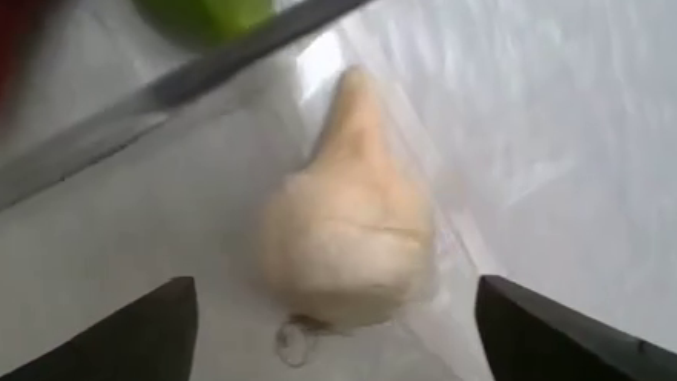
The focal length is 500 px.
closest between the surface at (558, 120) and the pale garlic-like bulb at (349, 228) = the pale garlic-like bulb at (349, 228)
camera depth of the surface at (214, 228) = 15.0 cm
camera depth of the surface at (432, 228) = 15.7 cm
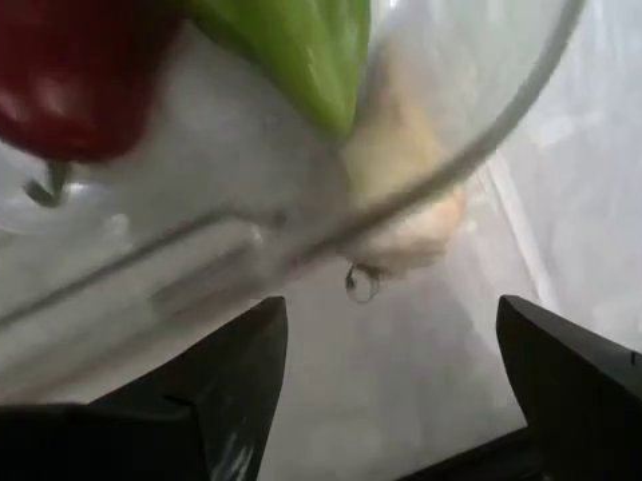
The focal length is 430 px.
closest between the surface at (187, 66) and the surface at (111, 400) = the surface at (111, 400)
camera depth of the surface at (222, 158) = 15.8 cm
camera depth of the surface at (56, 366) = 18.3 cm
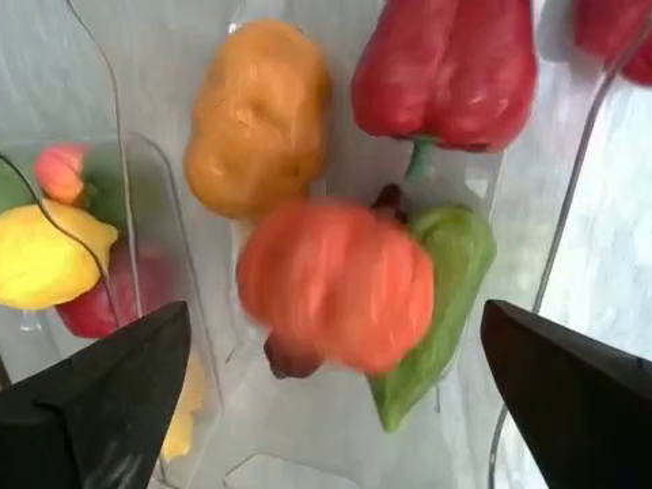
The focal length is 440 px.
closest between the lemon at (33, 251) and the surface at (38, 129) = the lemon at (33, 251)
camera depth of the red-orange tomato at (333, 283) = 16.6 cm
camera depth of the red pepper at (443, 68) = 16.0 cm
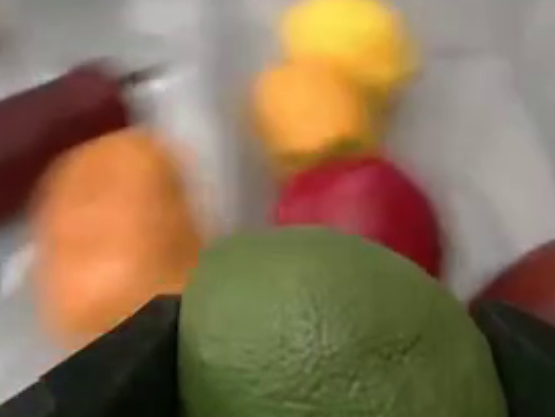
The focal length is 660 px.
closest between the surface at (260, 84) and the round green lime at (339, 399) = the round green lime at (339, 399)
camera depth of the surface at (507, 97) = 34.9 cm
camera depth of the surface at (349, 82) = 28.0 cm
